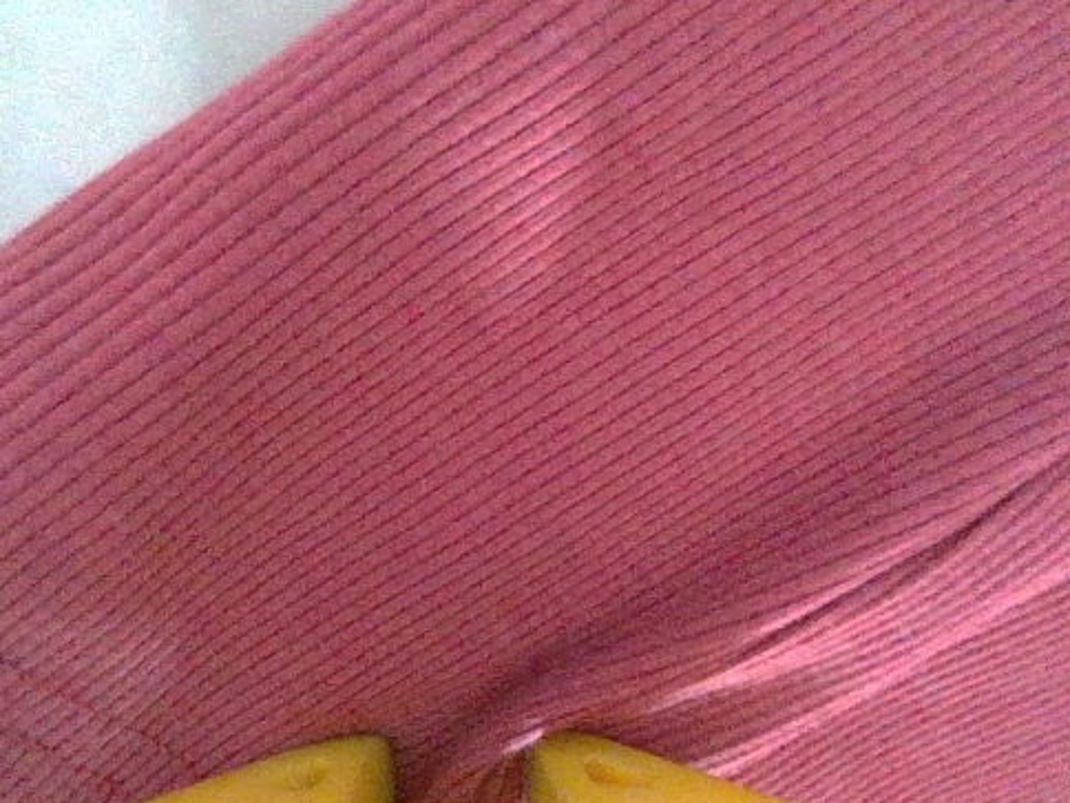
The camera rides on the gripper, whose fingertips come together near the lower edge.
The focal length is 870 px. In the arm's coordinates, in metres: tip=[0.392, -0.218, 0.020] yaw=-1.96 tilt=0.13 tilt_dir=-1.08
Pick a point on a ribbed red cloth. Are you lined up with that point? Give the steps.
Ribbed red cloth: at (640, 343)
Going straight down, the gripper lands at: (454, 774)
Error right in the image ≈ 0.015 m
Error up in the image ≈ 0.048 m
Image right, in the arm's axes = (cos(yaw), sin(yaw)) = (cos(-1.96), sin(-1.96)) = (-0.379, -0.925)
Image up, in the arm's axes = (-sin(yaw), cos(yaw)) = (0.925, -0.379)
Move = error right × image right + error up × image up = 0.015 × (-0.379, -0.925) + 0.048 × (0.925, -0.379) = (0.039, -0.032) m
Target = tip + move = (0.392, -0.218) + (0.039, -0.032) = (0.431, -0.250) m
Distance to move = √(0.039² + (-0.032)²) = 0.050 m
Lined up (within 0.02 m)? 0.050 ≥ 0.02, so no
